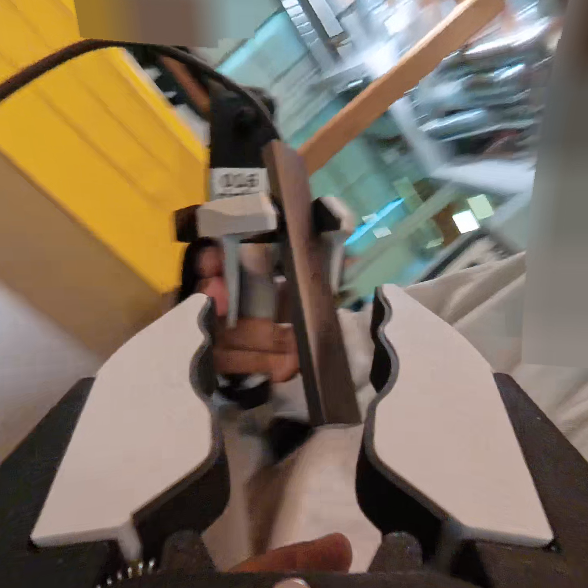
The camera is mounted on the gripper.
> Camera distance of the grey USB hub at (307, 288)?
Roughly 15.4 cm from the viewpoint.
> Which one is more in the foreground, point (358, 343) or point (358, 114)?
Should be point (358, 343).
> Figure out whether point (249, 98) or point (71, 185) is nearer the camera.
Point (249, 98) is closest.
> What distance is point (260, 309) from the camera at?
About 24.5 cm from the camera.
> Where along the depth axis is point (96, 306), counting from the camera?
Somewhere near 26.2 cm.
